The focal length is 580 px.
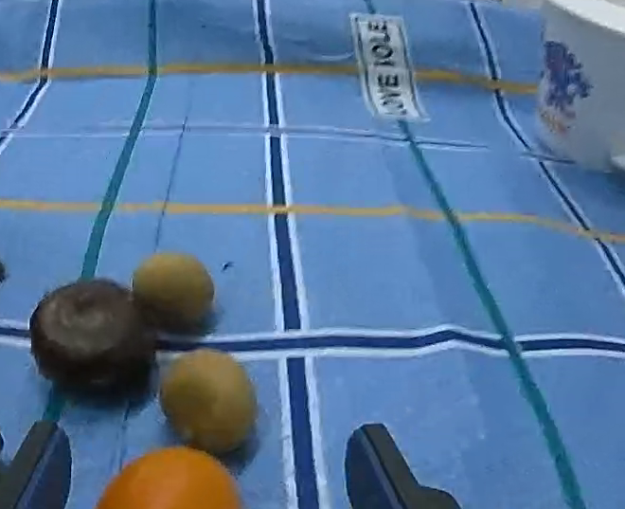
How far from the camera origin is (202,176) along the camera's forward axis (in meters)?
0.269

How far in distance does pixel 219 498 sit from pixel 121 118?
256 mm

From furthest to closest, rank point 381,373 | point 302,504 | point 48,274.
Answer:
point 48,274, point 381,373, point 302,504

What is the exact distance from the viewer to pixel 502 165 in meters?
0.311

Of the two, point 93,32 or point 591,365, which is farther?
point 93,32

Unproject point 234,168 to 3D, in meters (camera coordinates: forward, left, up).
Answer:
(0.278, 0.037, 0.042)

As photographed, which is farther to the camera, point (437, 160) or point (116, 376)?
point (437, 160)

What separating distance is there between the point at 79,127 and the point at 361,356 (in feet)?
0.710

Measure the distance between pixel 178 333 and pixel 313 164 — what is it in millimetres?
129

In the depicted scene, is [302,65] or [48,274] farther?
[302,65]

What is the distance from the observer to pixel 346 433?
0.161m

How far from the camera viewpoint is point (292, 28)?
37.2 centimetres

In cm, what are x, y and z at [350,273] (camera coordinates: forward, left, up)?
(21.9, -1.5, -0.7)

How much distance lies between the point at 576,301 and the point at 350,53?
228 millimetres

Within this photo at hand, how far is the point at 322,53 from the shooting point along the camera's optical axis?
372mm

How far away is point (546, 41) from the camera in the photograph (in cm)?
31.1

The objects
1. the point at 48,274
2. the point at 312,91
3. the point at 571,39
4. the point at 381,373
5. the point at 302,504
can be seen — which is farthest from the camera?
the point at 312,91

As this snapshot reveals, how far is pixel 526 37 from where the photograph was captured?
38.8 cm

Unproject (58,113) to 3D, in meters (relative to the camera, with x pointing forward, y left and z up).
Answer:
(0.319, 0.150, 0.087)

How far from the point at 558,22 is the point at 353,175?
15.5cm

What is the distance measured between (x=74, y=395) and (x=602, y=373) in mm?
180

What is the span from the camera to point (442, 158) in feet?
1.010

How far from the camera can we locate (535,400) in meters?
0.174
